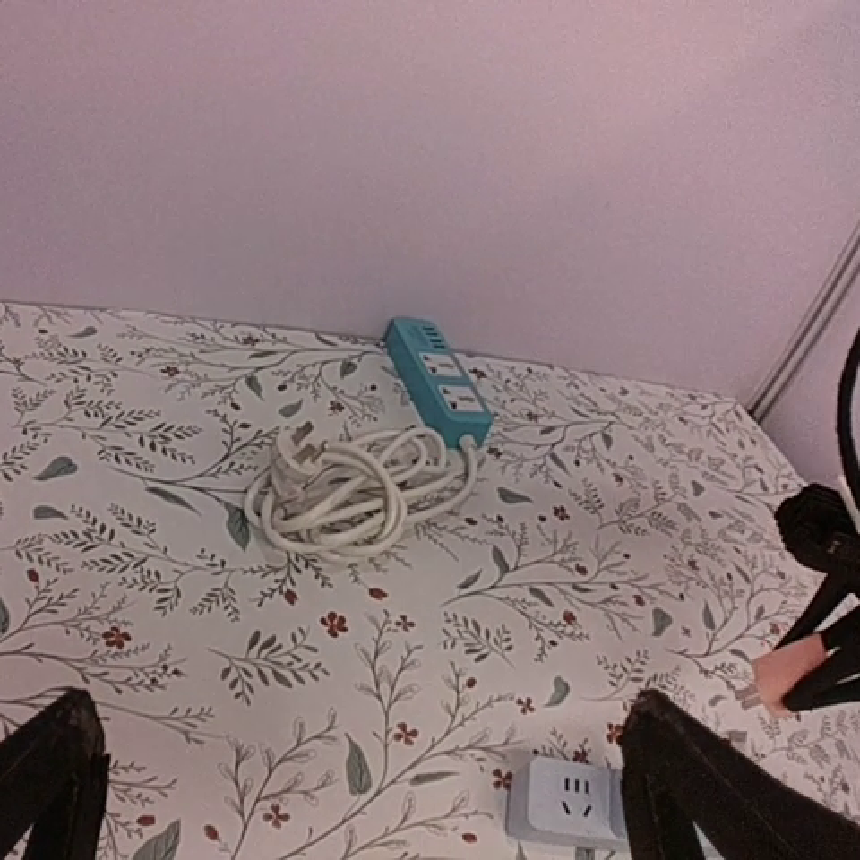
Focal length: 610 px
Relative to the camera, the teal power strip sits at a depth of 54 cm.
The teal power strip has a width of 6 cm.
